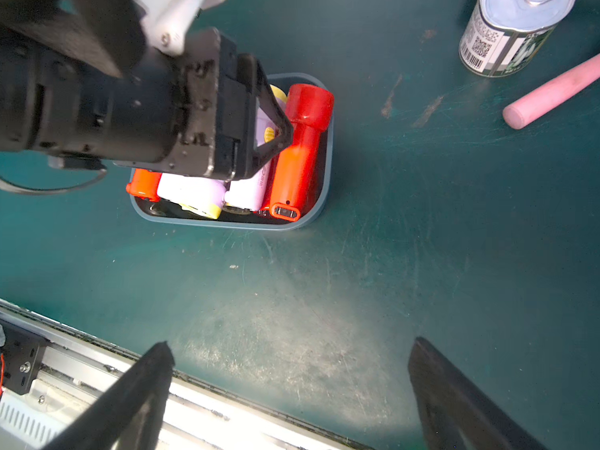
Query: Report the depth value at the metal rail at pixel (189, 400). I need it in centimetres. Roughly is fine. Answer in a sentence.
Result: From the viewpoint of this photo, the metal rail at pixel (189, 400) is 32 cm away.
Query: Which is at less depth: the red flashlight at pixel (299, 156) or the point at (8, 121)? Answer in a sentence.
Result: In the comparison between the red flashlight at pixel (299, 156) and the point at (8, 121), the closer to the camera is the point at (8, 121).
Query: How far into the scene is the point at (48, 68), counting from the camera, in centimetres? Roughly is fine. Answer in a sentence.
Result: From the lens, the point at (48, 68) is about 9 cm away.
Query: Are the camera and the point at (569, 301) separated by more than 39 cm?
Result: No
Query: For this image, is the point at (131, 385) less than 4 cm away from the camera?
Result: No
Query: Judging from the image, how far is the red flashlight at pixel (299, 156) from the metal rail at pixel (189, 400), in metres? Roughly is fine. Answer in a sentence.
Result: The direct distance between the red flashlight at pixel (299, 156) and the metal rail at pixel (189, 400) works out to 0.29 m.
